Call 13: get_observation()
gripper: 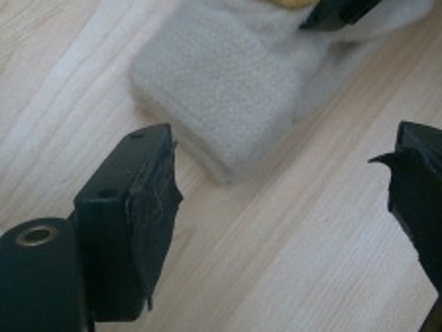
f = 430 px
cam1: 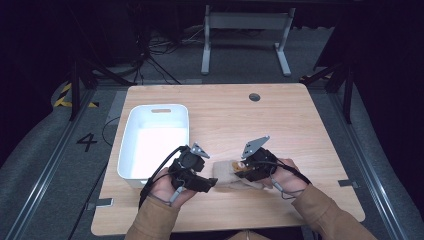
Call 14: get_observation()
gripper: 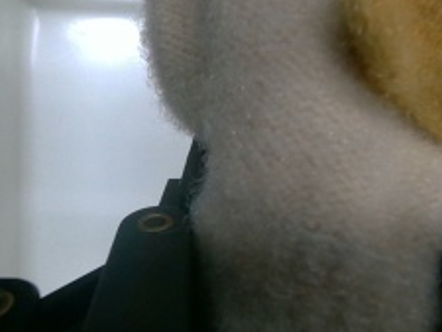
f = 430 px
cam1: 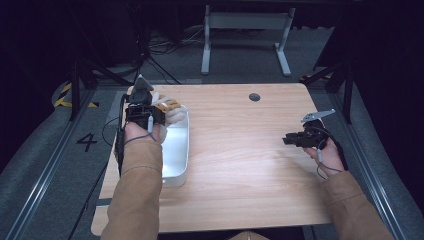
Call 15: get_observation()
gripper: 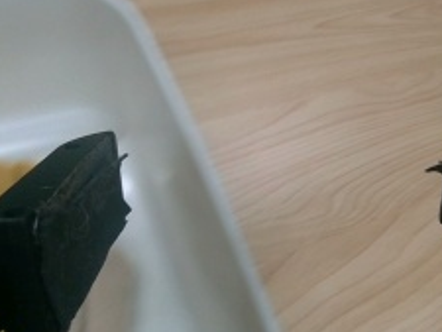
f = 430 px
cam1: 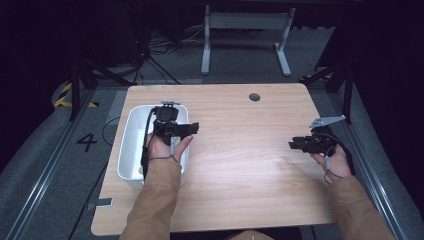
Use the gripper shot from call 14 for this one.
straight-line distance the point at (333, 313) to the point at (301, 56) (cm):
4.0
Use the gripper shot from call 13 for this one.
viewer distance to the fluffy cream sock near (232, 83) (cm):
19.8
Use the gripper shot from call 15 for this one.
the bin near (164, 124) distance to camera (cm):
27.2
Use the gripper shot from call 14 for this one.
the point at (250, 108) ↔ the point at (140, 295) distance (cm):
3.2
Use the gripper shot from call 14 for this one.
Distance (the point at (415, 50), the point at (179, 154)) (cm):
22.3
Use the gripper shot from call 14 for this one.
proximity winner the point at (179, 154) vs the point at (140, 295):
point at (140, 295)
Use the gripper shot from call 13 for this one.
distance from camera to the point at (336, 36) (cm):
21.1
